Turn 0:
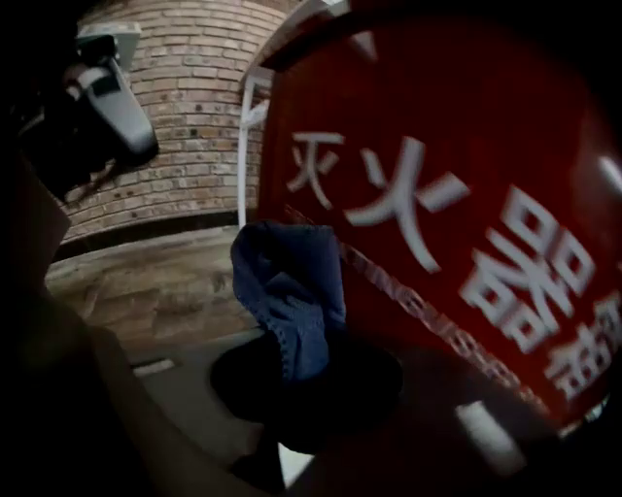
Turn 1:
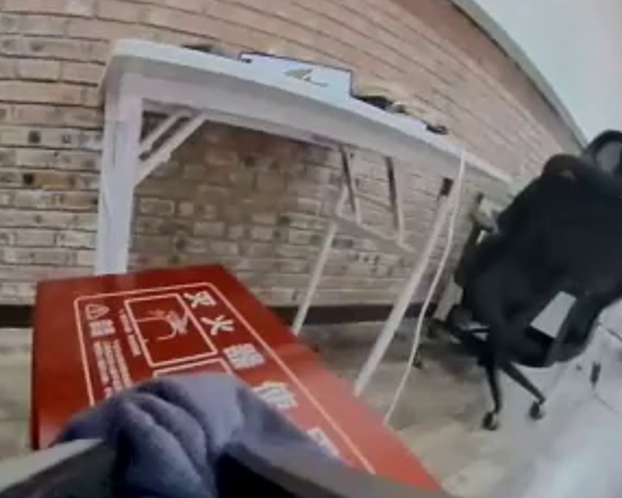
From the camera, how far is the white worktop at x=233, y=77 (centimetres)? 33.3 centimetres
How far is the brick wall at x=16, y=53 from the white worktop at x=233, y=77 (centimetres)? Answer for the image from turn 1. 72.9 centimetres
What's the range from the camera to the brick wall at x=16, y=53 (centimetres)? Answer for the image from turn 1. 54.2 centimetres
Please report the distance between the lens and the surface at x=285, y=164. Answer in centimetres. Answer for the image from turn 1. 112.1 centimetres
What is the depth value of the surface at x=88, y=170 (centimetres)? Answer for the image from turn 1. 75.6 centimetres
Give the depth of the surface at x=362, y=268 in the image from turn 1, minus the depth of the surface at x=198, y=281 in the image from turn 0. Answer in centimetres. 108.7 centimetres
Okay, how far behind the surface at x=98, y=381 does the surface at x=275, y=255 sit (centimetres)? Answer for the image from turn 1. 108.4 centimetres
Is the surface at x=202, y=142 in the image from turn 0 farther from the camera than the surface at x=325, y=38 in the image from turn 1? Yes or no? no
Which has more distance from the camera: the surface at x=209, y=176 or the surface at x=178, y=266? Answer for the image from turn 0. the surface at x=209, y=176
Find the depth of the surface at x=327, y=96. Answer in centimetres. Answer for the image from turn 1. 40.4 centimetres
